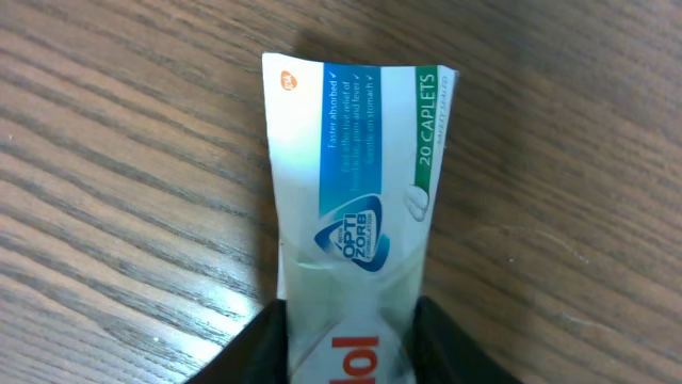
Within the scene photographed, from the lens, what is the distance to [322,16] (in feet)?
0.376

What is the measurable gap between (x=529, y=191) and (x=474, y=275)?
0.117ft

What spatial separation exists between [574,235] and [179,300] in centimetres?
14.2

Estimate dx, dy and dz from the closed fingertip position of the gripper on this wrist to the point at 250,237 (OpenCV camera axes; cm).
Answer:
(-3.1, -1.9, 2.3)

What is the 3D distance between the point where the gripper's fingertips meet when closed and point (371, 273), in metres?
0.021

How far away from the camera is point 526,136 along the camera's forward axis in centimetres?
12.1

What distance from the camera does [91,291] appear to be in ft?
0.380

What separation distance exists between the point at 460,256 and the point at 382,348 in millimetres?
53

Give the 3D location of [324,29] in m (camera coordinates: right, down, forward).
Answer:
(-0.007, -0.054, 0.115)

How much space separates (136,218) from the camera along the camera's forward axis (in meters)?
0.115

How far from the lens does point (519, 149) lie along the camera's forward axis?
4.79 inches

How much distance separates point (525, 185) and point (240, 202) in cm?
10.0

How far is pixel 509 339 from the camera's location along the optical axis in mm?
126

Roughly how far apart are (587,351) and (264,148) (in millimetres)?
140

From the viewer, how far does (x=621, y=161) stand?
0.407 feet

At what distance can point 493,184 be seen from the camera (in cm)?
12.2

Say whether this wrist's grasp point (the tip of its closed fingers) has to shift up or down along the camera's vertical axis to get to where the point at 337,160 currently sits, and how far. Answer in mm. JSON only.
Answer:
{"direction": "up", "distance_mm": 41}

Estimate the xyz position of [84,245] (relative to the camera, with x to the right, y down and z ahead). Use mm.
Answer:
(-87, 18, 115)

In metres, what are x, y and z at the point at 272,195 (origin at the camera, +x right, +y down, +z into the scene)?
(-0.024, 0.001, 0.117)

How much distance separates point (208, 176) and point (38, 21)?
72 millimetres

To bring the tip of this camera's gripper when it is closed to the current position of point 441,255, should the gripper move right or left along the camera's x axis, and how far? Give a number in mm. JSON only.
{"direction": "right", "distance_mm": 35}

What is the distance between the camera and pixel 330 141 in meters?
0.081
